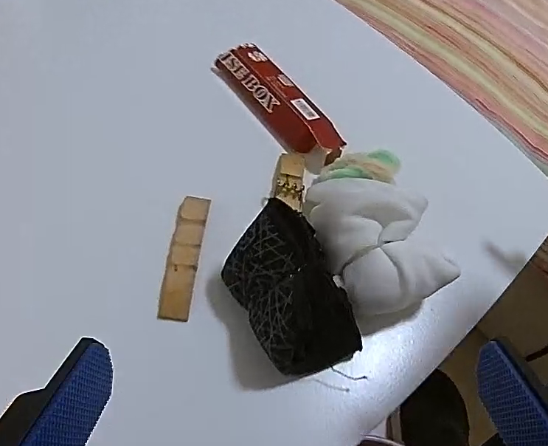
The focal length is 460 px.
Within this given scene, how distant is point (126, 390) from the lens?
0.153 metres

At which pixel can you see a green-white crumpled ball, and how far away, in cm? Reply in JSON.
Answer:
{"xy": [366, 164], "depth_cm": 20.8}

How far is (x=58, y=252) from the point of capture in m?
0.179

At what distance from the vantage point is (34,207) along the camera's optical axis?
0.616 ft

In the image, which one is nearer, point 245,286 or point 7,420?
point 7,420

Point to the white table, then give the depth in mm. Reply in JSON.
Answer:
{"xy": [31, 134], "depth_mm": 211}

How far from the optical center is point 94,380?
0.328ft

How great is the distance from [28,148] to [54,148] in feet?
0.048

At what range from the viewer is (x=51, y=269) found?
0.570 feet

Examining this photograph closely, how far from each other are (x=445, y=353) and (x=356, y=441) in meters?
0.057

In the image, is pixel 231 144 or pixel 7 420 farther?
pixel 231 144

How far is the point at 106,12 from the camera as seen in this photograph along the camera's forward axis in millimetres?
279

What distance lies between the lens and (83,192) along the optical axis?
0.197 m

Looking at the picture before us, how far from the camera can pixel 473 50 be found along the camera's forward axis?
49.7cm

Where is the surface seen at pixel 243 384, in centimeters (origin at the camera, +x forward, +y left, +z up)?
(16.3, 1.2, -6.1)

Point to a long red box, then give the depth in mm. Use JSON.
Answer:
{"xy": [278, 97], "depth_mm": 234}

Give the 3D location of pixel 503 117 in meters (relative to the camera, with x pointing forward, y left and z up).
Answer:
(0.455, -0.258, 0.120)

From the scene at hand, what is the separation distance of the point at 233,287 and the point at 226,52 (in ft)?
0.542

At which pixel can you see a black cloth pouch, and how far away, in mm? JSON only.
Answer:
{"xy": [293, 293], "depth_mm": 152}

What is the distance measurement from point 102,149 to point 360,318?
146 mm

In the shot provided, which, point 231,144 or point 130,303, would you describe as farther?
point 231,144
